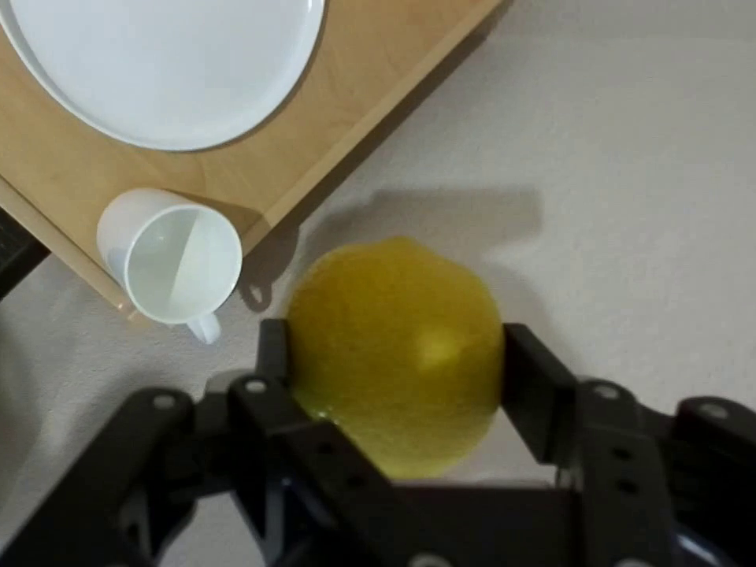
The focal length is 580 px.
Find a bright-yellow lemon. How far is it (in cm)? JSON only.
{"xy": [395, 355], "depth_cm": 14.2}
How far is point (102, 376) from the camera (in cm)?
73.6
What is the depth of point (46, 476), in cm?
67.1
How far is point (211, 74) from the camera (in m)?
0.470
